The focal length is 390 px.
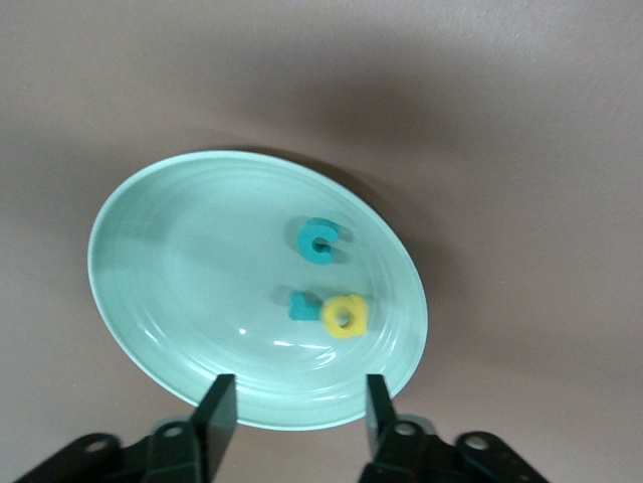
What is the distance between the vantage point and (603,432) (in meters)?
0.262

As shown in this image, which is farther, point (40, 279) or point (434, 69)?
point (40, 279)

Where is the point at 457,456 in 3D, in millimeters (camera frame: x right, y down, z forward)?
(36, 57, 104)

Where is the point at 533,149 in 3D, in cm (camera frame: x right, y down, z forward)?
(9.7, -4.5, 18.0)

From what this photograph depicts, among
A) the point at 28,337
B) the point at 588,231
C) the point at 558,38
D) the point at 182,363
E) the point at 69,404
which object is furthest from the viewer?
the point at 69,404

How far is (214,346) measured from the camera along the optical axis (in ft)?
0.890

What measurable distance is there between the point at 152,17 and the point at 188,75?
28 millimetres

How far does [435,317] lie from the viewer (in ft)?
0.776

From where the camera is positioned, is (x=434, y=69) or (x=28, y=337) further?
(x=28, y=337)

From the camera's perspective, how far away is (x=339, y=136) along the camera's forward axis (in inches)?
7.52

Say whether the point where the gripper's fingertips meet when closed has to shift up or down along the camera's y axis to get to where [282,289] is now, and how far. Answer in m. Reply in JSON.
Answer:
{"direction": "up", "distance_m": 0.036}

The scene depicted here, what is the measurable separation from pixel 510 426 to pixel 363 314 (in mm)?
145

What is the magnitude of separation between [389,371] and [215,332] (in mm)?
119

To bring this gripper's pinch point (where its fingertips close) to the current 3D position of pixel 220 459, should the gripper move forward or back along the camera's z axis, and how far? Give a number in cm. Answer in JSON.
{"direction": "back", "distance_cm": 2.8}

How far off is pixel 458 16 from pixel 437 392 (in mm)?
225

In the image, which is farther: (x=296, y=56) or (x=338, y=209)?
(x=338, y=209)

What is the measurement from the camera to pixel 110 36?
18.4cm

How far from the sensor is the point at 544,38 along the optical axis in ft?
0.519

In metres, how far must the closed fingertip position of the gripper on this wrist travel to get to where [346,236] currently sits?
0.085

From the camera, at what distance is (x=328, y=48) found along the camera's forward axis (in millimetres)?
172

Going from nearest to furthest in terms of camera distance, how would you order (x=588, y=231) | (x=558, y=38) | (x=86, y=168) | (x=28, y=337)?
(x=558, y=38)
(x=588, y=231)
(x=86, y=168)
(x=28, y=337)

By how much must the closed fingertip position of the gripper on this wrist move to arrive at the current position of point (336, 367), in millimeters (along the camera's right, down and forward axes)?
(18, 19, 95)

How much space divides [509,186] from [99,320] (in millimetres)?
287

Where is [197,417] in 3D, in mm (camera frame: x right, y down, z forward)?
(-41, 55, 124)

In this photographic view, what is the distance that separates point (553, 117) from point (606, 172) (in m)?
0.038

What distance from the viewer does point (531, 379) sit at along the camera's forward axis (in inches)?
9.80

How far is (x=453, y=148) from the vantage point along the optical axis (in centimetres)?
18.5
